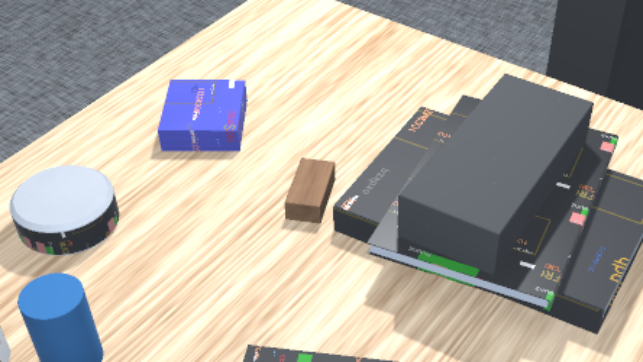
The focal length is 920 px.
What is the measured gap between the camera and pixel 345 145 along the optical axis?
2.955ft

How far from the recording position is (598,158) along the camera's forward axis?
0.810 meters

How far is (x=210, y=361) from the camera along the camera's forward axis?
2.312ft

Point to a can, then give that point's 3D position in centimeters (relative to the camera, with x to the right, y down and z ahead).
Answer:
(64,210), at (-21.2, 2.6, 78.8)

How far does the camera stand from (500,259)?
2.312ft

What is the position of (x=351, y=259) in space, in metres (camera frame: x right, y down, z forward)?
(0.026, 0.067, 0.782)

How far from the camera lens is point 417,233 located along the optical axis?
726 millimetres

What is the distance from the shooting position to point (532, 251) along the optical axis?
724mm

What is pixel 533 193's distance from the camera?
2.371ft

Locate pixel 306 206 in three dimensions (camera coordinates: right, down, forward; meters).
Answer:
(-0.013, 0.022, 0.806)

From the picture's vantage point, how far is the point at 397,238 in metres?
0.741
